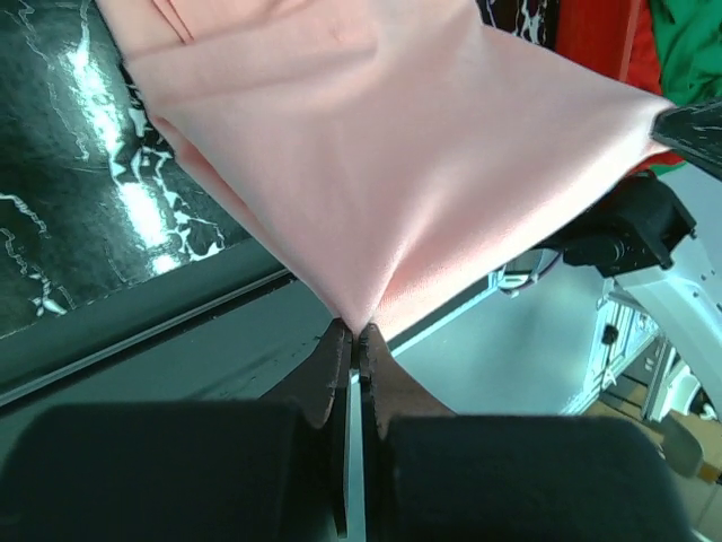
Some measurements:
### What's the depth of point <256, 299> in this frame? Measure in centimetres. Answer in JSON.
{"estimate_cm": 31.6}

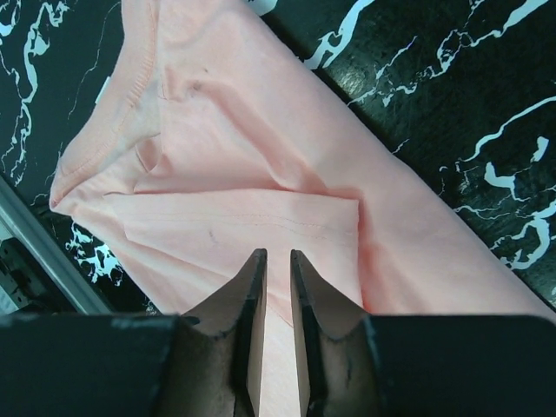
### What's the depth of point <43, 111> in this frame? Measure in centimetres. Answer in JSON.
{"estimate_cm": 28.4}

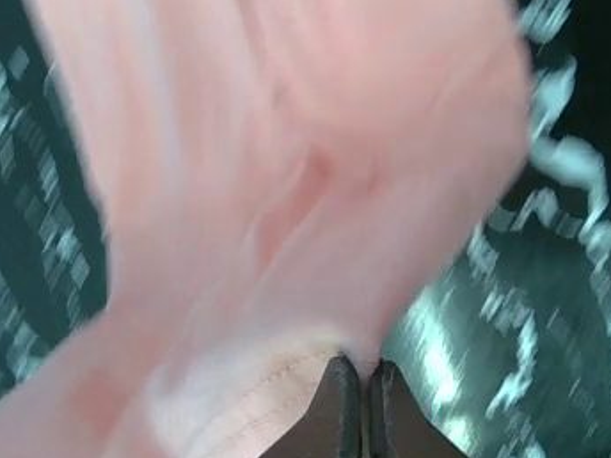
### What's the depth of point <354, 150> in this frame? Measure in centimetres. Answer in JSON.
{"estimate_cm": 29.9}

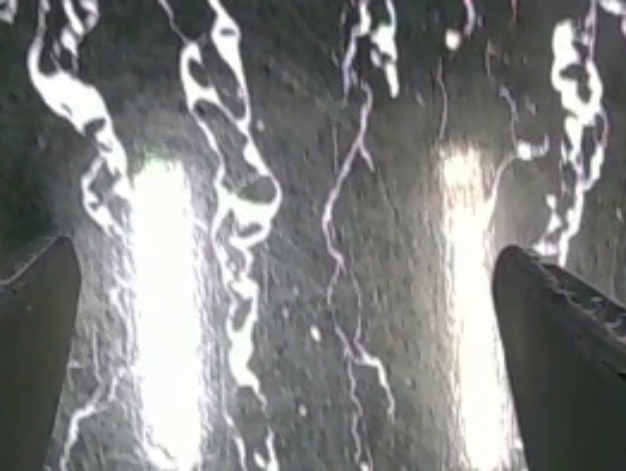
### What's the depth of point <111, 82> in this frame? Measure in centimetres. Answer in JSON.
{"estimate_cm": 33.4}

